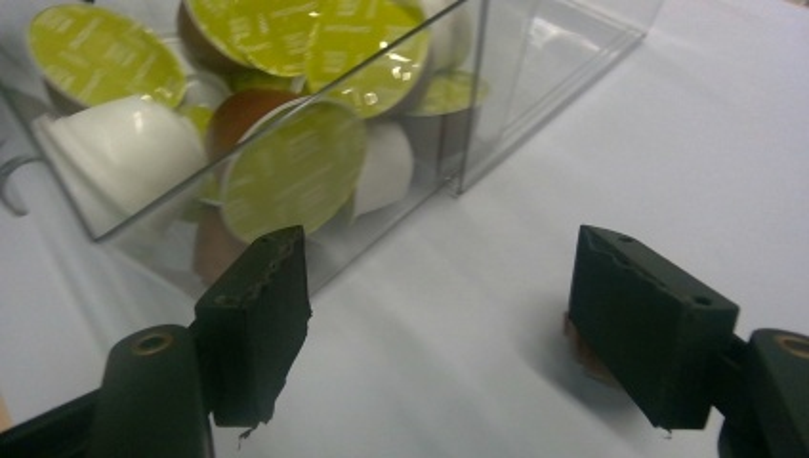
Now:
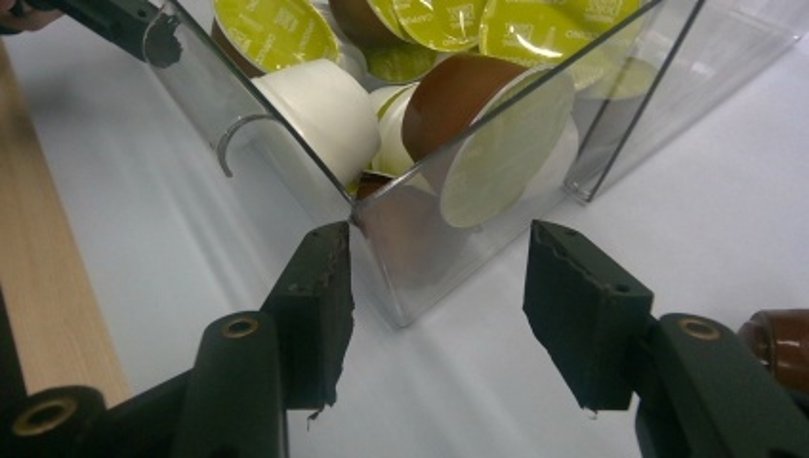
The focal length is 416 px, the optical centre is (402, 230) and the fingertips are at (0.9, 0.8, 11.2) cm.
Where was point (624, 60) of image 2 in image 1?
[442, 74]
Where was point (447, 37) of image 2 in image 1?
[287, 62]
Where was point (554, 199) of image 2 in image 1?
[413, 198]
